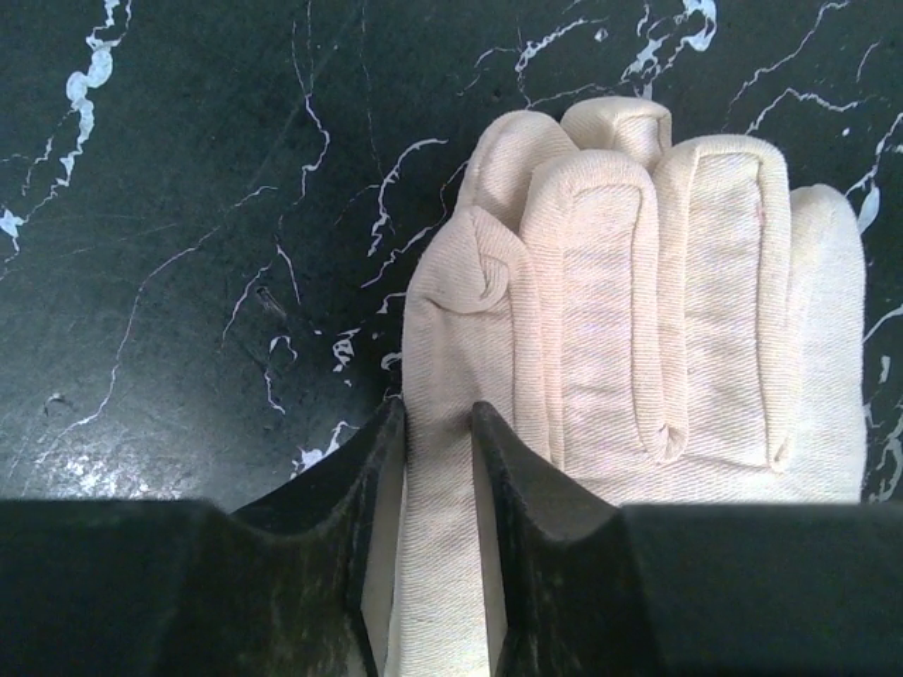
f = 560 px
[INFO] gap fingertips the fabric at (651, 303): 64 millimetres
